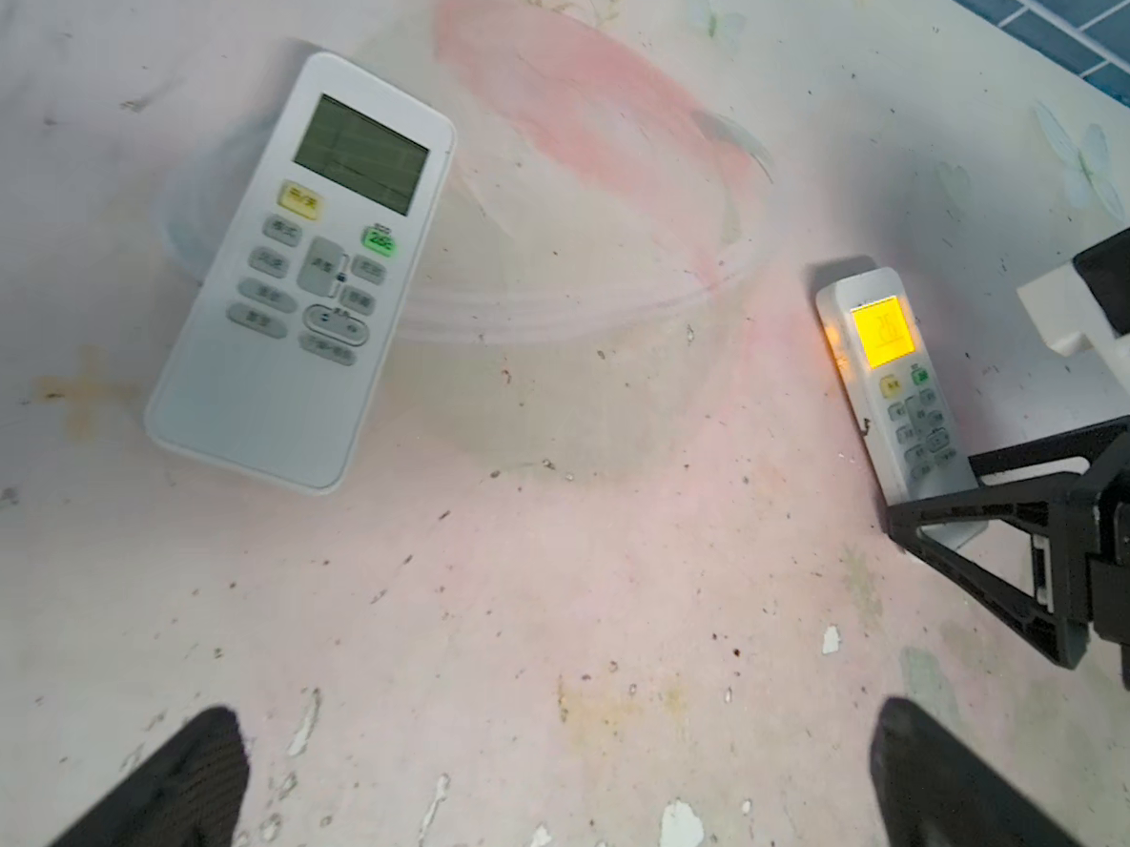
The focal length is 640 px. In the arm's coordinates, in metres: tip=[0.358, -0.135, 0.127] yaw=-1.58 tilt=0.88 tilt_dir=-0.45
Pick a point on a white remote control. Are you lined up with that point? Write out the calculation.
White remote control: pixel (267, 380)
Going straight down, the gripper lands at: (362, 653)
Error right in the picture: about -0.037 m
Error up in the picture: about 0.072 m
Picture right, in the arm's axes = (cos(yaw), sin(yaw)) = (cos(-1.58), sin(-1.58)) = (-0.009, -1.000)
Picture up, in the arm's axes = (-sin(yaw), cos(yaw)) = (1.000, -0.009)
Move = error right * picture right + error up * picture up = -0.037 * (-0.009, -1.000) + 0.072 * (1.000, -0.009) = (0.072, 0.036) m
Goal = tip + move = (0.358, -0.135) + (0.072, 0.036) = (0.430, -0.099) m
Distance to move = sqrt(0.072^2 + 0.036^2) = 0.080 m
Lined up (within 0.02 m)? 0.080 >= 0.02, so no
